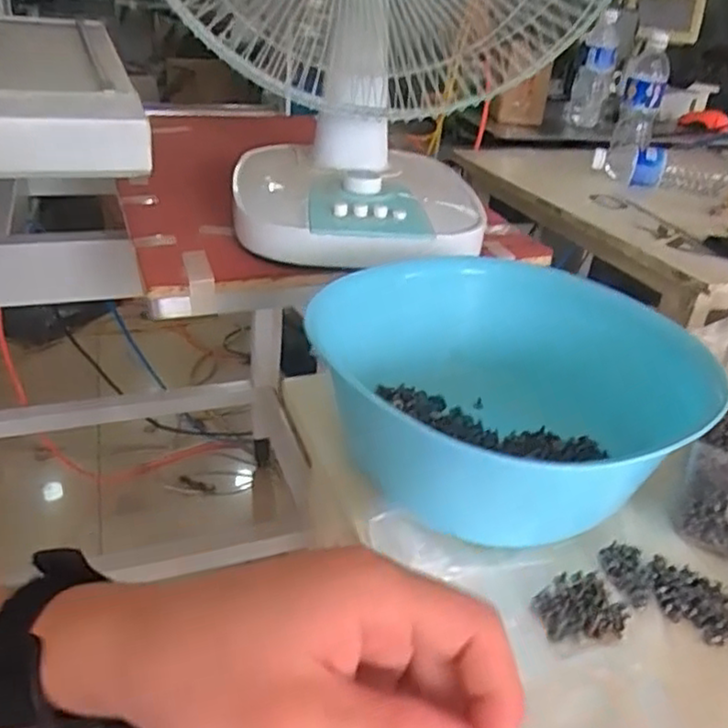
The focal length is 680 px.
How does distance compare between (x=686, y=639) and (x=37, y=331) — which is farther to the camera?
(x=37, y=331)

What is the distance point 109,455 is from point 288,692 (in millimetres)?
1481

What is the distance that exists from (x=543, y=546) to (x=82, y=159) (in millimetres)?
397

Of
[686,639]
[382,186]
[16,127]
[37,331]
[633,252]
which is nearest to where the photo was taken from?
[686,639]

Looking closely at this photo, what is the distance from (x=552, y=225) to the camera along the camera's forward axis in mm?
926

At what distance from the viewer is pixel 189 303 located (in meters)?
0.575

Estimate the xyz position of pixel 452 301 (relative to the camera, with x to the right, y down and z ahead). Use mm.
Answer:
(65, -46, 496)

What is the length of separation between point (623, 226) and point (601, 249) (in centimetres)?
9.6

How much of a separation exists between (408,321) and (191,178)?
67.0 cm

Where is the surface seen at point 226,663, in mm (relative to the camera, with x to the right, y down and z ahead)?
(-43, 93, 213)

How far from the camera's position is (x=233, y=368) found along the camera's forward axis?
1.904m

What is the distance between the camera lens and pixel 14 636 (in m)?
0.245

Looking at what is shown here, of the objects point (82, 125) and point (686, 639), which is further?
point (82, 125)

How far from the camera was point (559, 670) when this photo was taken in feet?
1.027

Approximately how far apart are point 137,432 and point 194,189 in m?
0.729

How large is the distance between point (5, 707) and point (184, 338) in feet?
6.093

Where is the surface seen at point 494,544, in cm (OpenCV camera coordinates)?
(7.0, 9.7, 36.6)

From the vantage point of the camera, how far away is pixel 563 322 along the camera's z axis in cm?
48.0

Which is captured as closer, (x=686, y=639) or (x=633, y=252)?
(x=686, y=639)

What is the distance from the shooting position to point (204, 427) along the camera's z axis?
5.440 ft

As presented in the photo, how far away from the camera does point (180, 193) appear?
105.7 cm

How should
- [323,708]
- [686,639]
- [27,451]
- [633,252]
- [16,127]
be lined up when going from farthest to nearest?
[27,451] > [633,252] > [16,127] > [686,639] > [323,708]

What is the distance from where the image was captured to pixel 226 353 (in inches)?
75.67
